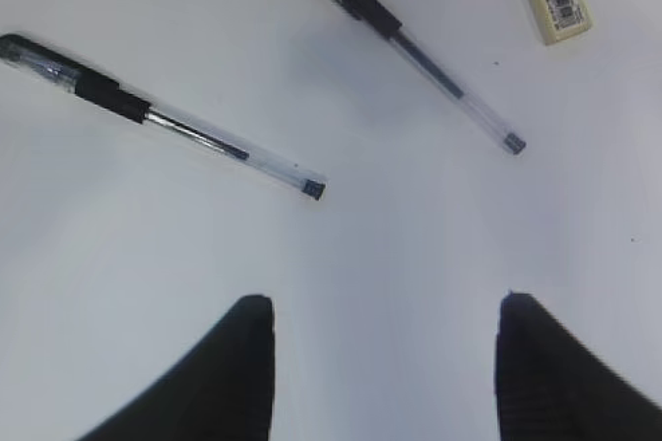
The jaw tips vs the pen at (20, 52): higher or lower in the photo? lower
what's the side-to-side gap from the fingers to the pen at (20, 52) 5.9 inches to the left
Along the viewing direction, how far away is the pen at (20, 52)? 10.9 inches
